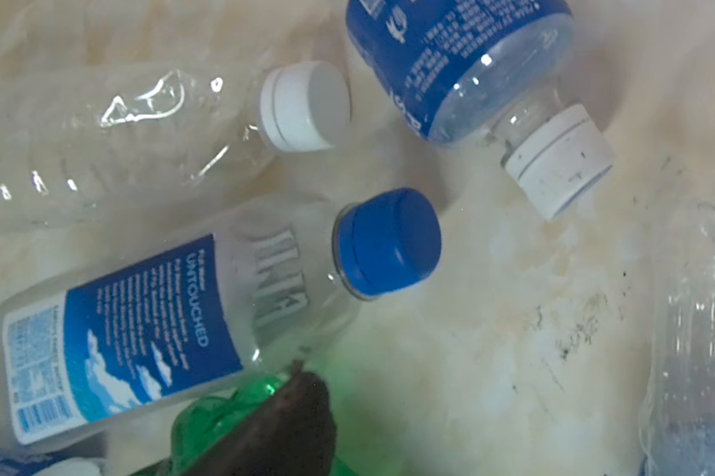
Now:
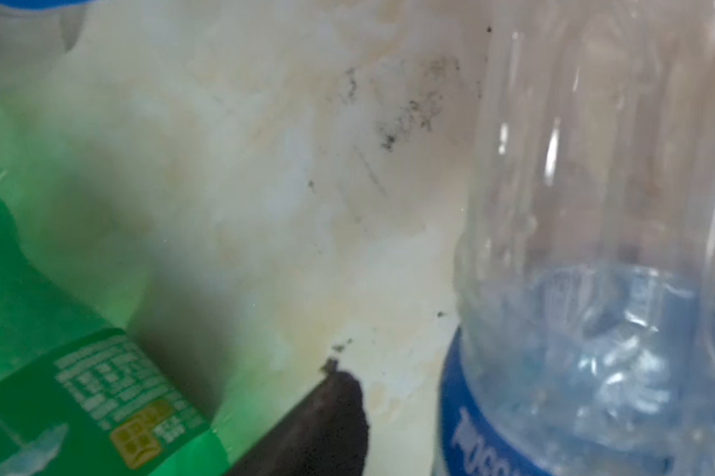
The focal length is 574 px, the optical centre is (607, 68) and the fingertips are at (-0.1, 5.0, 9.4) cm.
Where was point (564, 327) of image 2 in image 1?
out of view
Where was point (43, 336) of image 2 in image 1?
out of view
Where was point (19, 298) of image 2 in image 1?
out of view
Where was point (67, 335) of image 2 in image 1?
out of view
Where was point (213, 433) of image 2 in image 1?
out of view
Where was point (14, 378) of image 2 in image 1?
out of view
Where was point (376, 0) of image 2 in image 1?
[553, 261]
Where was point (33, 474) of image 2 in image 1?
out of view
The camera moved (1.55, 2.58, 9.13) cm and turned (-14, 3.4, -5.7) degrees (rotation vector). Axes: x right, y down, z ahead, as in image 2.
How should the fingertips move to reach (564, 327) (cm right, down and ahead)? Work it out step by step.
Same point in image 1: out of view, so can't triangulate
Depth ~ 8.5 cm
Right of the camera ~ -0.6 cm
Down from the camera ~ 3.6 cm
From the fingertips = (right, down, depth) - fingertips = (-0.6, 3.6, 8.5) - (-0.1, 5.0, 9.4) = (-0.5, -1.4, -0.9) cm
Is that point where the fingertips would close? maybe
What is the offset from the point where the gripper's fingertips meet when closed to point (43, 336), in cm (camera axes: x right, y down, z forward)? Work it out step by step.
Same point in image 1: out of view, so can't triangulate
Depth ~ 12.3 cm
Right of the camera ~ -12.1 cm
Down from the camera ~ 5.4 cm
From the fingertips = (right, down, depth) - fingertips = (-12.1, 5.4, 12.3) - (-0.1, 5.0, 9.4) = (-12.0, 0.4, 2.9) cm
Is that point where the fingertips would close? no
